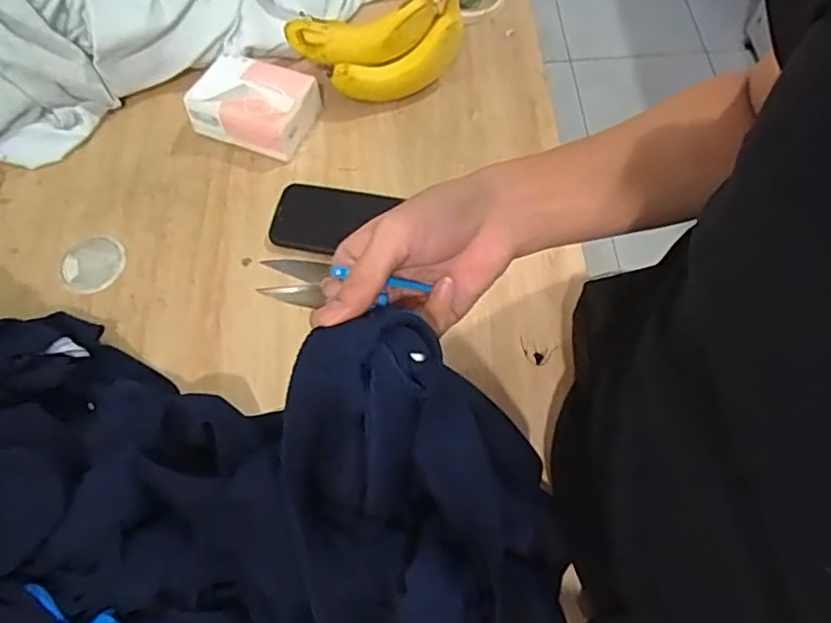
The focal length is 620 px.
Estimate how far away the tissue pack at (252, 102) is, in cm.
69.0
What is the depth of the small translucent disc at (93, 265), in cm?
63.8
